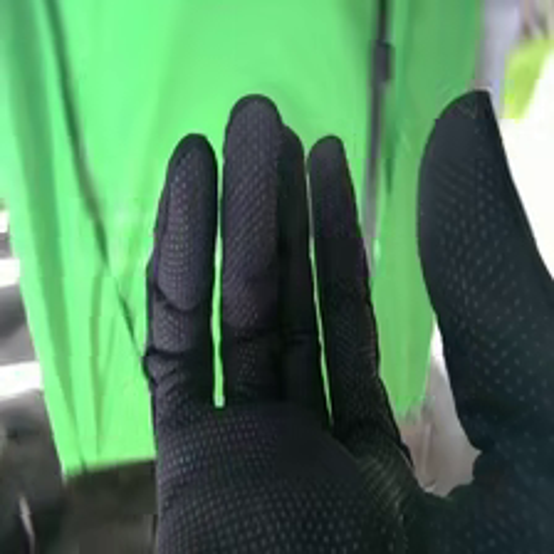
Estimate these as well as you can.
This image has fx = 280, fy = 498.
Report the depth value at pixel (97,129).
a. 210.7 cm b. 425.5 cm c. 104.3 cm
c
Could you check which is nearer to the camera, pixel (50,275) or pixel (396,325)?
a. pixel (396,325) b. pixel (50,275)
b
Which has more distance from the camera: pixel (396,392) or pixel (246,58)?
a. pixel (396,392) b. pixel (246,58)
a
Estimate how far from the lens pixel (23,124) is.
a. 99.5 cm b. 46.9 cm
a
